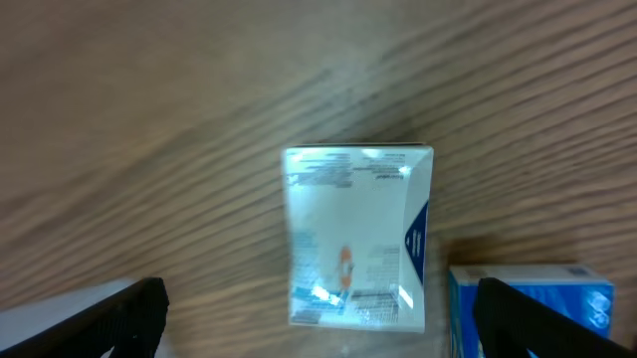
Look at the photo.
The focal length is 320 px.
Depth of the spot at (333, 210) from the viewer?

181 mm

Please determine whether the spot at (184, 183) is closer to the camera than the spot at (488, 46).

No

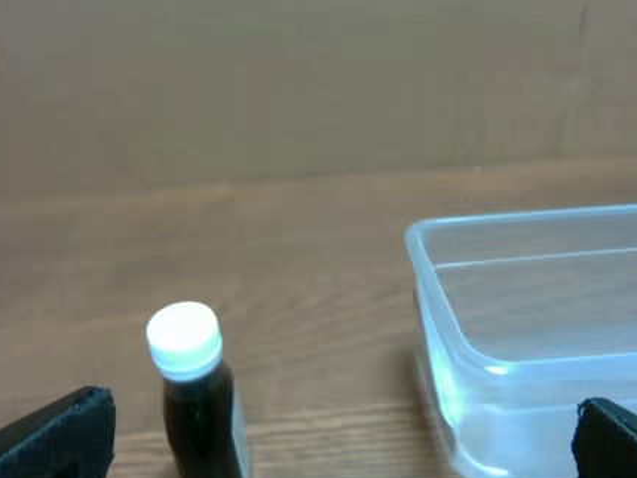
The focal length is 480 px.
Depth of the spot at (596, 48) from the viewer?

570 mm

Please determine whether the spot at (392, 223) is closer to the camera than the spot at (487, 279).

No

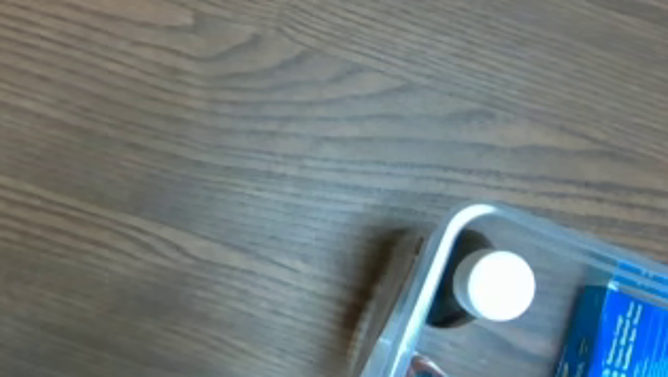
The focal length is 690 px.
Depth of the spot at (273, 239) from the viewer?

398 mm

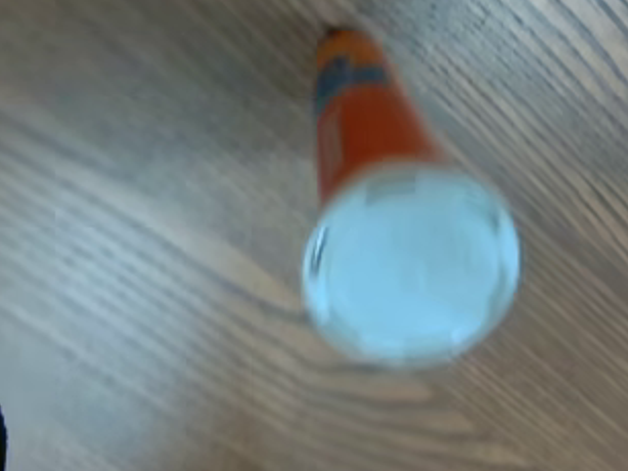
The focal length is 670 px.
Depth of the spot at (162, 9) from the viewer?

213 mm

